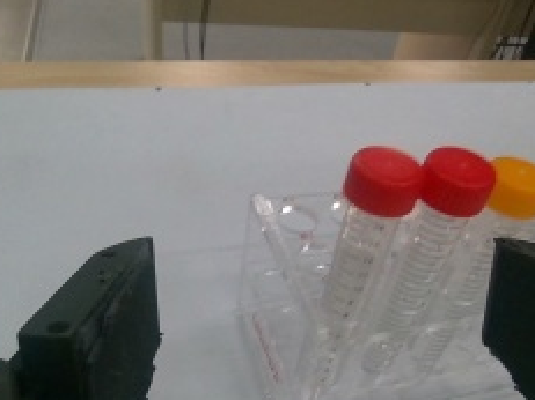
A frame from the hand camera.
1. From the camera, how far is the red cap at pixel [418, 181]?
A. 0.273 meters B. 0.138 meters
B.
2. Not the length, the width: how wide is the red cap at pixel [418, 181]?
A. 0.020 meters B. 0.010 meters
A.
